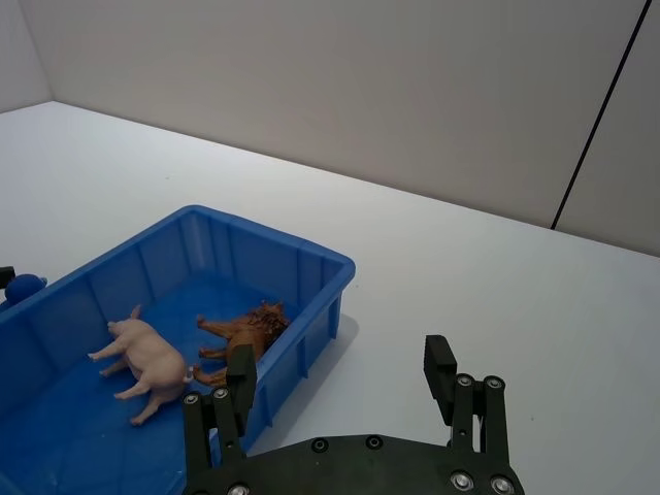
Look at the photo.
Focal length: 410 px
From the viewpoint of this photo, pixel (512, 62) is 44 centimetres away.
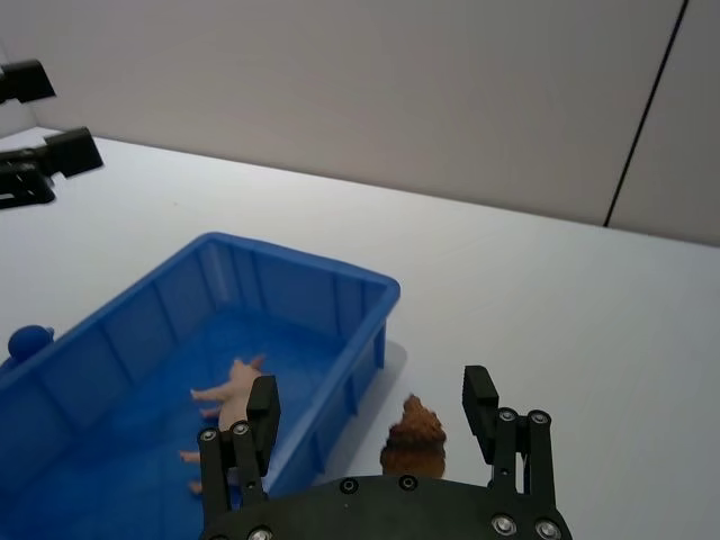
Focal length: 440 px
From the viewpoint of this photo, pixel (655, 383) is 33 centimetres away.
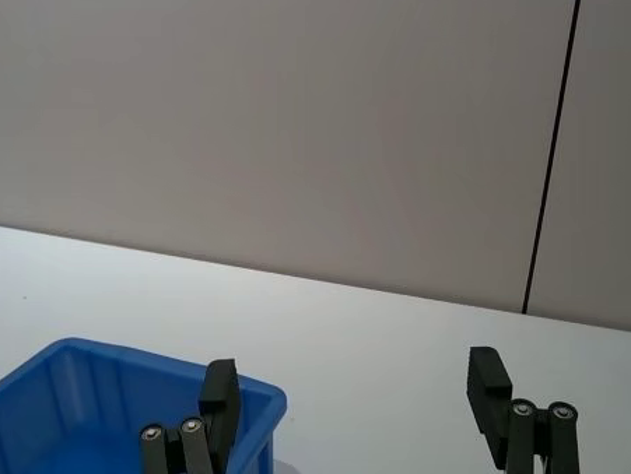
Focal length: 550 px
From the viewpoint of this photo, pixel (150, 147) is 65 centimetres away.
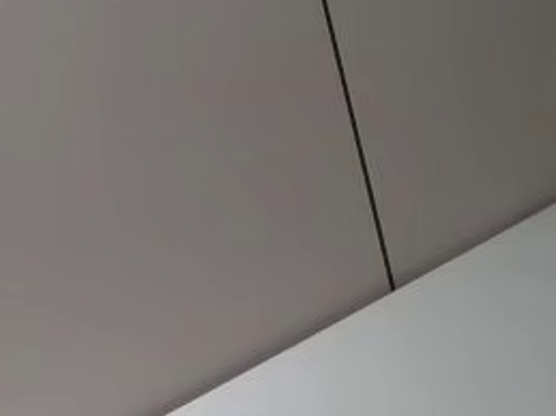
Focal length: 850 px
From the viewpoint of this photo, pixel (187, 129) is 56 centimetres away.
